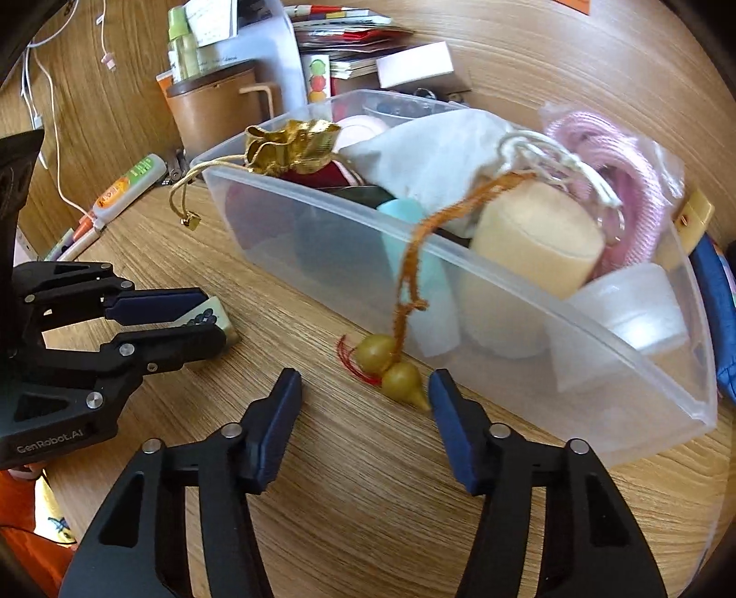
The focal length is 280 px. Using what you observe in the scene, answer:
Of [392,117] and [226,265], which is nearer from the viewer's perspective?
[226,265]

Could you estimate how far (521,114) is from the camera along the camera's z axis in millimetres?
211

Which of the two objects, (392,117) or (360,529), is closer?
(360,529)

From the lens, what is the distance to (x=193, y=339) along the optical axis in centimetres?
11.1

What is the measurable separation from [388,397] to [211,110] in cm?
26.1

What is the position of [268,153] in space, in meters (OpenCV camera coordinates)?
(-0.041, -0.066, 0.106)

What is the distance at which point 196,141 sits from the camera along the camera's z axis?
201 mm

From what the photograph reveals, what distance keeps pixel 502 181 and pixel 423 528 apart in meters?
0.142

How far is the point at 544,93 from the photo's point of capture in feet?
0.584

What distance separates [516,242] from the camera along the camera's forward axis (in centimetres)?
8.7

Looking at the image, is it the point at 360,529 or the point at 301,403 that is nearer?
the point at 360,529

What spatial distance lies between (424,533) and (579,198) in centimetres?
15.5

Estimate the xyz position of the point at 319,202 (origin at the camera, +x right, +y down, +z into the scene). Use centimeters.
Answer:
(-1.3, -3.2, 8.5)

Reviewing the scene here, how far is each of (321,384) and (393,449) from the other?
0.044 meters

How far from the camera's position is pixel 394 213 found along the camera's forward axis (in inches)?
4.79

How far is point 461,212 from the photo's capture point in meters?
0.078

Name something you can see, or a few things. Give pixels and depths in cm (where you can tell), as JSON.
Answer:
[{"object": "clear plastic bin", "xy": [598, 368]}, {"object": "small gold gourd charm", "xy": [390, 368], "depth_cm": 11.5}]

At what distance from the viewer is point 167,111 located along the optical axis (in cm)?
25.0
